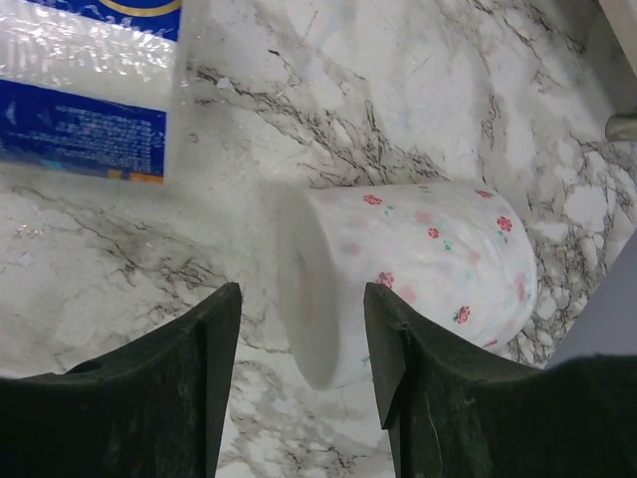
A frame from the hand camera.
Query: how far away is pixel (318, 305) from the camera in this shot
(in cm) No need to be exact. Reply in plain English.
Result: In this image, the depth of pixel (318, 305) is roughly 19 centimetres.
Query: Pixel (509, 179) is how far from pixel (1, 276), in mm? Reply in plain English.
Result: The distance from pixel (1, 276) to pixel (509, 179) is 349 millimetres.
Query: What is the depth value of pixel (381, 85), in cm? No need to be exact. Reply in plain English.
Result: The distance between the lens and pixel (381, 85) is 26 centimetres.
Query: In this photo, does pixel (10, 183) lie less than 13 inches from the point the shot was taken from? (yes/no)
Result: Yes.
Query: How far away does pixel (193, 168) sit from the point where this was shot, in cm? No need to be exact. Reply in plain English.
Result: Pixel (193, 168) appears at a camera distance of 23 centimetres.
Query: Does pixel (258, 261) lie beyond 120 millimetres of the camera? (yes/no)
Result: Yes.
